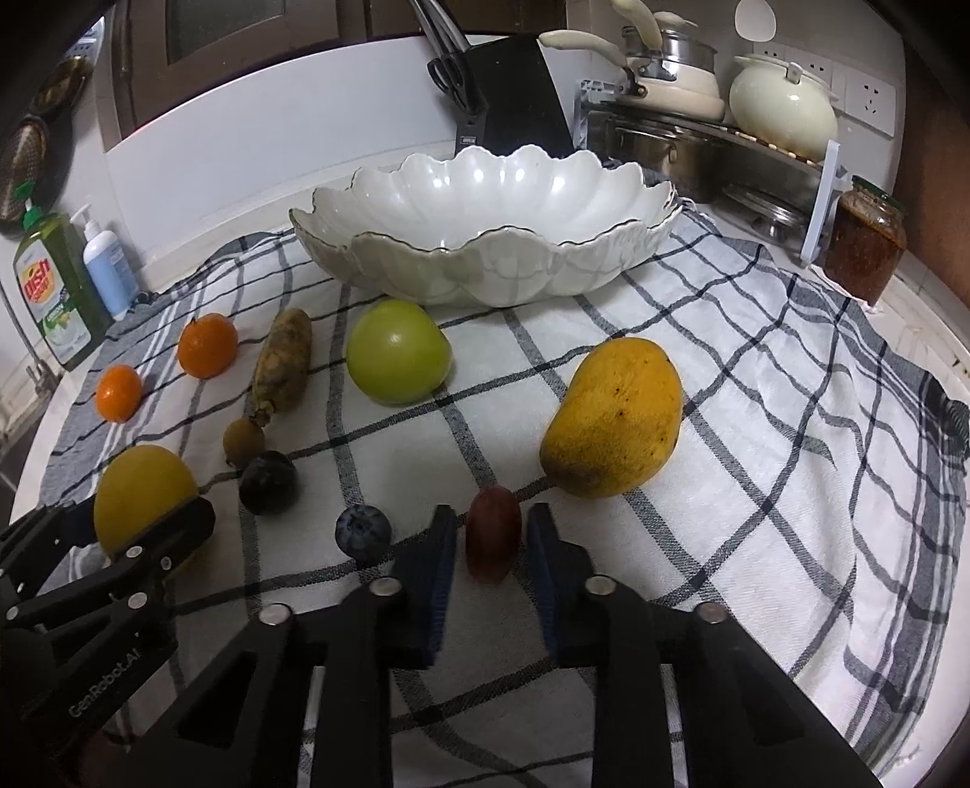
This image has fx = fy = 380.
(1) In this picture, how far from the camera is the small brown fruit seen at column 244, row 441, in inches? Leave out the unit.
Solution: 5.8
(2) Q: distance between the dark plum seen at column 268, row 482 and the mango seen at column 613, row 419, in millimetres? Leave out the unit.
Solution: 134
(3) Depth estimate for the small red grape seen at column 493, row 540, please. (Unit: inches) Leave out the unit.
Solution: 4.6
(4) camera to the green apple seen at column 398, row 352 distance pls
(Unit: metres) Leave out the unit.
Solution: 0.151
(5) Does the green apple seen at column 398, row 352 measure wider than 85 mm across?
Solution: no
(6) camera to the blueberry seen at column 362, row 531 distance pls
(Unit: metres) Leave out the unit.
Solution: 0.122
